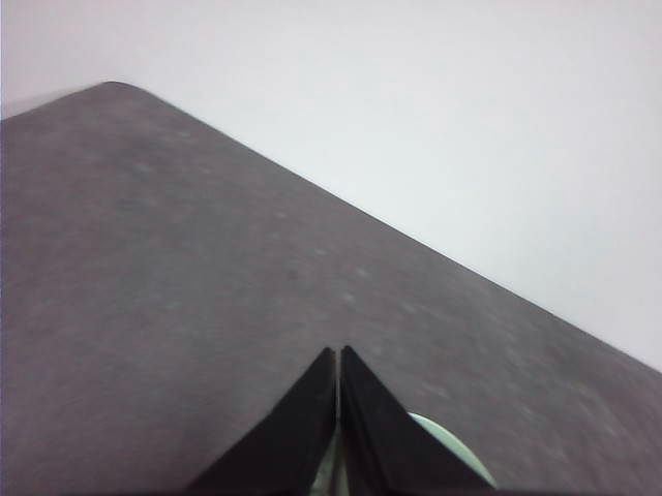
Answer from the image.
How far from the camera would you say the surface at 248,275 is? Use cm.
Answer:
49.4
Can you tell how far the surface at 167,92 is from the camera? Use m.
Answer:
0.710
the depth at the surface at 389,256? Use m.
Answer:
0.711
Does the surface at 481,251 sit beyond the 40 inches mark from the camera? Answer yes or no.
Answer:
no
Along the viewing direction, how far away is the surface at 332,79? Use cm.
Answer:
68.5
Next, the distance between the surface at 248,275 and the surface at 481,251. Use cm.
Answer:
45.7
